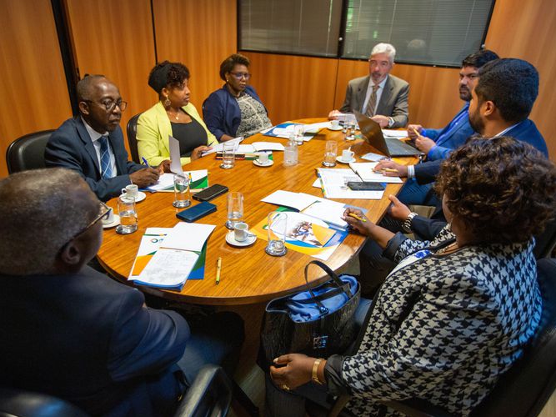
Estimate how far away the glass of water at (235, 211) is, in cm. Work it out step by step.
Endpoints: (233, 192), (232, 229)
True span: about 16.6 cm
Span in the image = sqrt((233 - 232)^2 + (229 - 192)^2) = 37 px
Focal length: about 340 px
Depth = focal length * true span / span in the image = 340 * 16.6 / 37 = 152.5 cm
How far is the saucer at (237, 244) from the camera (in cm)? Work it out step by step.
Endpoints: (225, 239), (256, 240)
True span: about 12.7 cm
Span in the image = sqrt((256 - 225)^2 + (240 - 239)^2) = 31 px
Depth = focal length * true span / span in the image = 340 * 12.7 / 31 = 139.3 cm
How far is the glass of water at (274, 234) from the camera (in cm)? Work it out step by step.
Endpoints: (276, 211), (276, 256)
True span: about 18.3 cm
Span in the image = 256 - 211 = 45 px
Depth = focal length * true span / span in the image = 340 * 18.3 / 45 = 138.3 cm
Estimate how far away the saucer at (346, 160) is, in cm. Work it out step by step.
Endpoints: (336, 159), (355, 161)
True span: about 12.8 cm
Span in the image = sqrt((355 - 336)^2 + (161 - 159)^2) = 19 px
Depth = focal length * true span / span in the image = 340 * 12.8 / 19 = 229.1 cm
